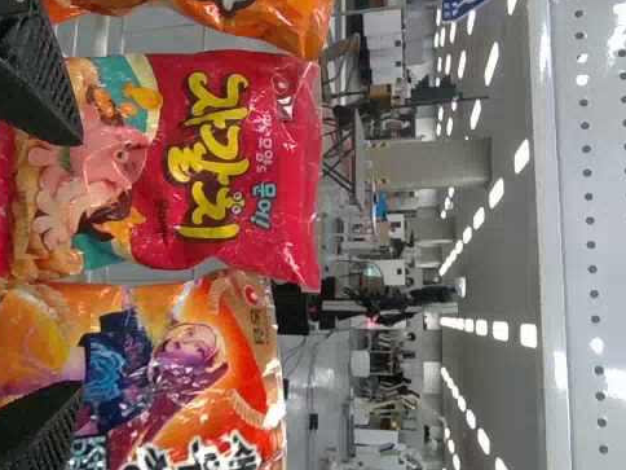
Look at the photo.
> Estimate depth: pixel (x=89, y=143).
around 12.6 in
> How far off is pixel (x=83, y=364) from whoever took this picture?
around 11.3 in
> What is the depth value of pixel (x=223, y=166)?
around 13.8 in
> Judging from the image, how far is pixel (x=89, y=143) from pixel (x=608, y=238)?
around 13.5 in
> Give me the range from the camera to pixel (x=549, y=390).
around 13.1 in
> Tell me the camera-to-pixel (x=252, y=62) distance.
around 14.9 in
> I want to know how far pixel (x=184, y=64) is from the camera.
around 14.7 in
